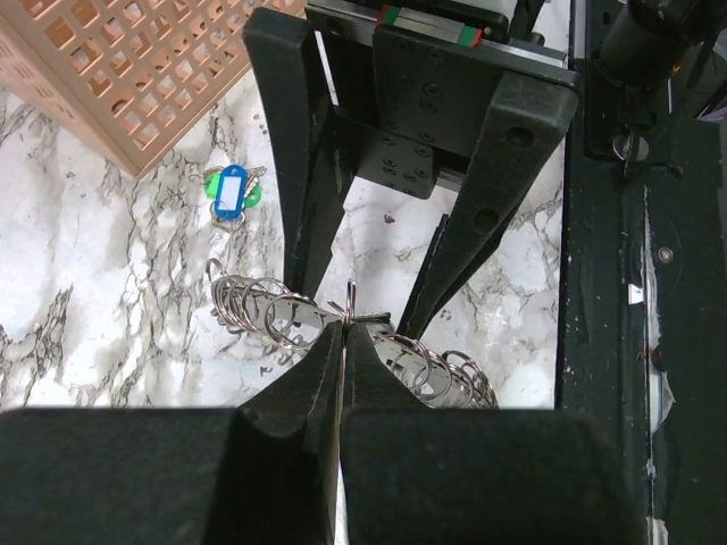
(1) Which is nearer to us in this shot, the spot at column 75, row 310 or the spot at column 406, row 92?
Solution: spot at column 406, row 92
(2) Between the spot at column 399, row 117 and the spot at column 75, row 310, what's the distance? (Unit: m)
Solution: 0.309
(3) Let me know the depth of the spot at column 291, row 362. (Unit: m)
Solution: 0.326
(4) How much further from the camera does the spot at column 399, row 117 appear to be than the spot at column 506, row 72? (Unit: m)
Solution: 0.039
